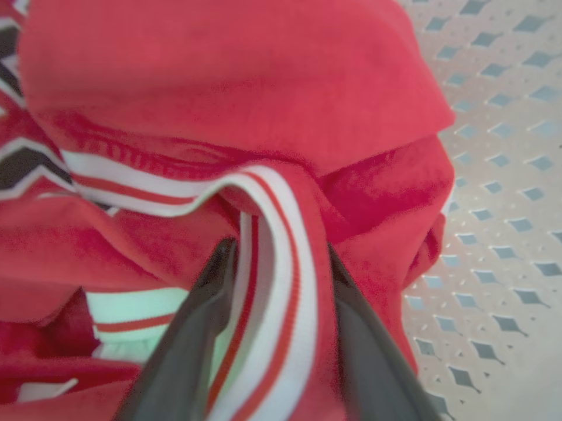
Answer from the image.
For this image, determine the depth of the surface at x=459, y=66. Around 11.6 cm
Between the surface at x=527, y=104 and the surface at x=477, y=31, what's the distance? Around 3.2 cm
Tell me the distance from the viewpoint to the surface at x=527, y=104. Around 10.4 cm
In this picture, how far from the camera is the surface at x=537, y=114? Around 10.3 cm
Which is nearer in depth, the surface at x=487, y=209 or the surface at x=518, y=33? The surface at x=518, y=33
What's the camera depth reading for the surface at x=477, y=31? Around 10.4 cm
